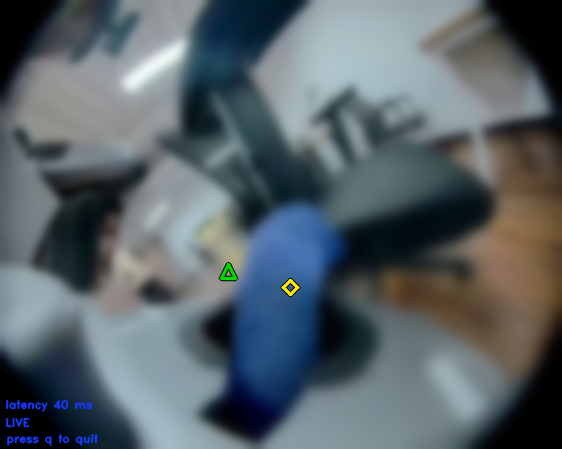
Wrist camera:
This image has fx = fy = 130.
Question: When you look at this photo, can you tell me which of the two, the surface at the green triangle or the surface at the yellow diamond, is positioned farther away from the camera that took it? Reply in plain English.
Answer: Farther: the surface at the green triangle

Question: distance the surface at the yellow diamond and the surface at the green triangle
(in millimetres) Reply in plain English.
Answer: Approximately 2425 mm.

